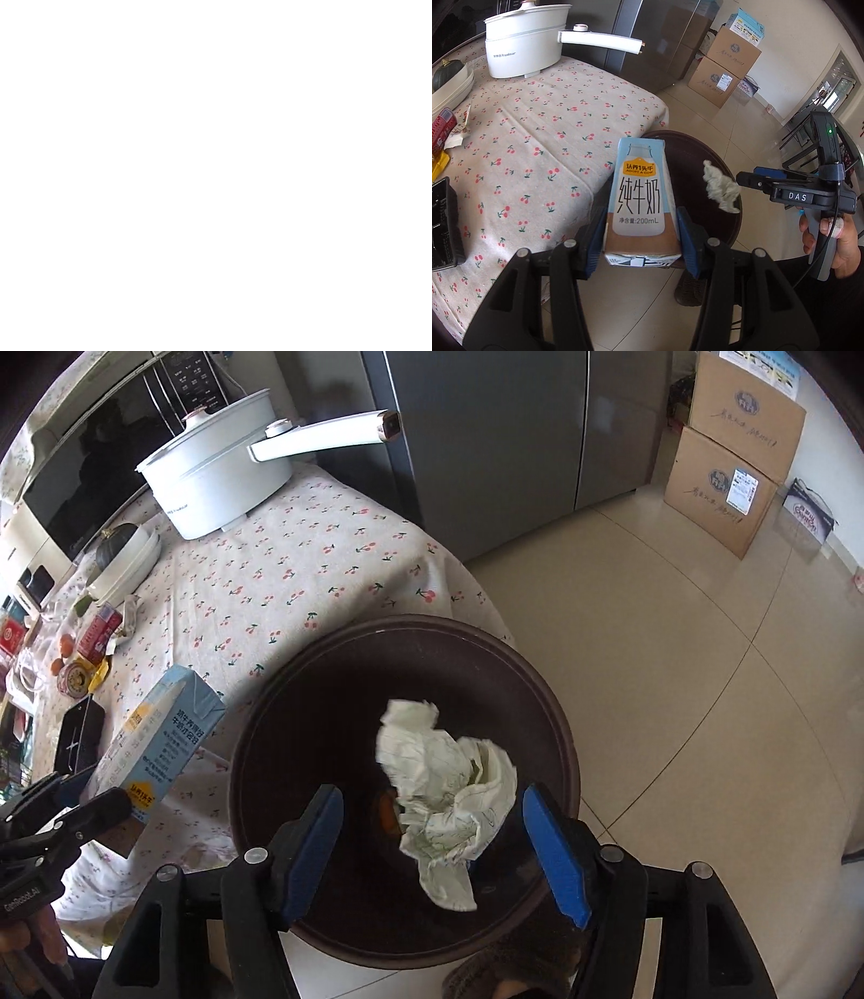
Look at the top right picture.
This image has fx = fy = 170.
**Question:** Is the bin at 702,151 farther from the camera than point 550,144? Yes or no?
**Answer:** yes

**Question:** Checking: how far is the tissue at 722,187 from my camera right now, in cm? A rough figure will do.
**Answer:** 25

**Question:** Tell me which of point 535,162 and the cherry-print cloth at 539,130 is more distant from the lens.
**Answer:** cherry-print cloth at 539,130

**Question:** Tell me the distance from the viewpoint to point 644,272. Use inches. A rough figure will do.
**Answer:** 17

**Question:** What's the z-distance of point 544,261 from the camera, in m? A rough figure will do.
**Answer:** 0.06

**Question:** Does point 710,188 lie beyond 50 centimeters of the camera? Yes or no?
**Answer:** no

